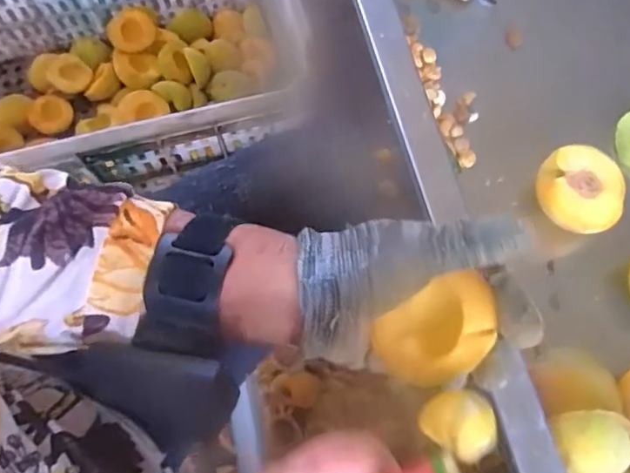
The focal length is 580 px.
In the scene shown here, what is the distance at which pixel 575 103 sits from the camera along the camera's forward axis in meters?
0.470

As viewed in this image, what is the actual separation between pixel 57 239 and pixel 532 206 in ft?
1.124

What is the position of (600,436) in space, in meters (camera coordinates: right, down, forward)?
(0.165, 0.113, 0.338)

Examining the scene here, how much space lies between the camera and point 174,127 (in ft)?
1.972

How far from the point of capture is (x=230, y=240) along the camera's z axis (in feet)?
0.961

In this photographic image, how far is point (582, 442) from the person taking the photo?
34.3 cm

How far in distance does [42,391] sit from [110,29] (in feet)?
2.087

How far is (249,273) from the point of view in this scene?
0.945 ft

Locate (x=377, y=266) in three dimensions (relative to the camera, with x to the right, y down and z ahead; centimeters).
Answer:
(3.0, 1.2, 27.6)

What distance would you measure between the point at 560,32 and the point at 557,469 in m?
0.348

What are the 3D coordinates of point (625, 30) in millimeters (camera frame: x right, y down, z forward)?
(270, -180, 471)

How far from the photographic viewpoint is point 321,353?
0.298 metres

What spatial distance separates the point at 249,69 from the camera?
894mm

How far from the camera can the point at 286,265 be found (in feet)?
0.949

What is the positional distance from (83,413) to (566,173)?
0.343m

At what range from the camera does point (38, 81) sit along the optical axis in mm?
892
